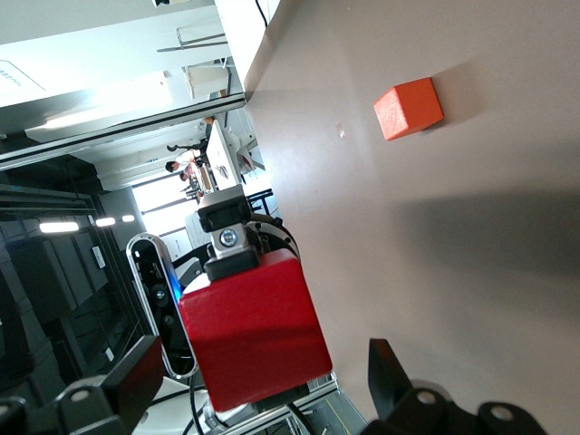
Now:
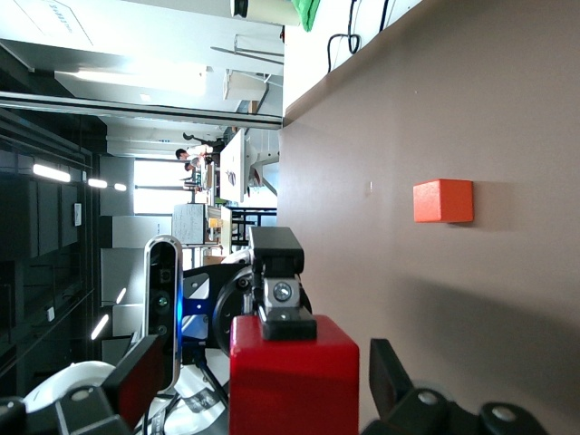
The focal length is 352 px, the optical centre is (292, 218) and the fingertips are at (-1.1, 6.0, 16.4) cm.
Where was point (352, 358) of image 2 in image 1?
[294, 272]
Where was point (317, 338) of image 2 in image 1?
[260, 266]
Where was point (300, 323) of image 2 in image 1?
[239, 255]
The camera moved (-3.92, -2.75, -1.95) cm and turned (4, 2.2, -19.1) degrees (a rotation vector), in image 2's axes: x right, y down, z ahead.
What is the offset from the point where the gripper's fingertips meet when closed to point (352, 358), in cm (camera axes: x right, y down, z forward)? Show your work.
In image 1: (294, 272)
Lens distortion: small
With the camera's turn undone = (294, 272) rotated by (-4, -2.2, 19.1) degrees = (259, 292)
Shift in x = 259 - 352 = -93 px
Pixels from centre = 259 - 292 = -33 px
Depth = (focal length * move right - pixels from centre * move ahead) / shift = (352 * (-3.92) - (-33) * (-1.95)) / (-93) = (-1379.84 - 64.35) / (-93) = -1444.19 / (-93) = 15.5 cm
Right of the camera = (x - centre x) * depth / focal length = (352 - 292) * 15.5 / 352 = 2.6 cm
Down from the camera = (y - centre y) * depth / focal length = (358 - 218) * 15.5 / 352 = 6.2 cm
From the fingertips = (right, down, depth) - fingertips = (2.6, 6.2, 15.5) - (-1.1, 6.0, 16.4) = (3.7, 0.2, -0.9) cm
If I closed now, would that point be between the fingertips? maybe
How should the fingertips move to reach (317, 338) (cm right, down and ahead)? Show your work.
In image 1: (260, 266)
Lens distortion: small
With the camera's turn undone = (260, 266) rotated by (-4, -2.2, 19.1) degrees = (228, 276)
Shift in x = 228 - 317 = -89 px
Pixels from centre = 228 - 292 = -64 px
Depth = (focal length * move right - pixels from centre * move ahead) / shift = (352 * (-3.92) - (-64) * (-1.95)) / (-89) = (-1379.84 - 124.8) / (-89) = -1504.64 / (-89) = 16.9 cm
Right of the camera = (x - centre x) * depth / focal length = (317 - 292) * 16.9 / 352 = 1.2 cm
Down from the camera = (y - centre y) * depth / focal length = (338 - 218) * 16.9 / 352 = 5.8 cm
From the fingertips = (right, down, depth) - fingertips = (1.2, 5.8, 16.9) - (-1.1, 6.0, 16.4) = (2.3, -0.2, 0.5) cm
If I closed now, would that point be between the fingertips? maybe
